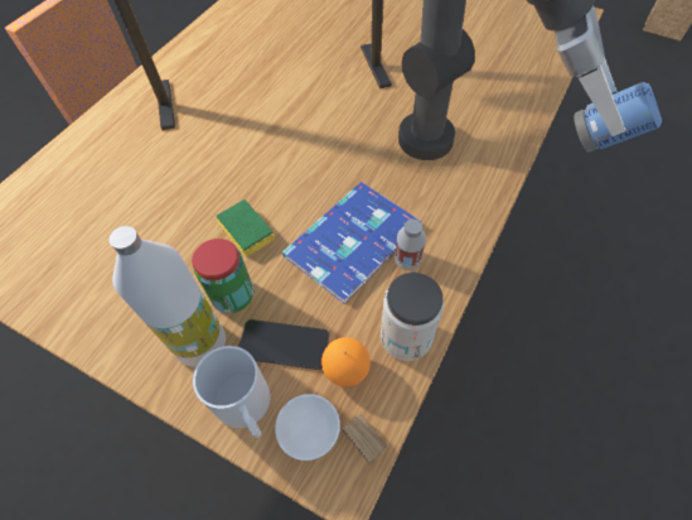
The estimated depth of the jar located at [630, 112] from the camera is 64.6 centimetres.
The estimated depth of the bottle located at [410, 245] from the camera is 82.7 centimetres.
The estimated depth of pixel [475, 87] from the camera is 115.2 centimetres.
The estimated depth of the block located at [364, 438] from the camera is 71.4 centimetres.
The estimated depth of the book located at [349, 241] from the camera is 90.8 centimetres.
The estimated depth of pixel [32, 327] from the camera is 84.9 centimetres.
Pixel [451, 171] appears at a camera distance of 101.6 centimetres.
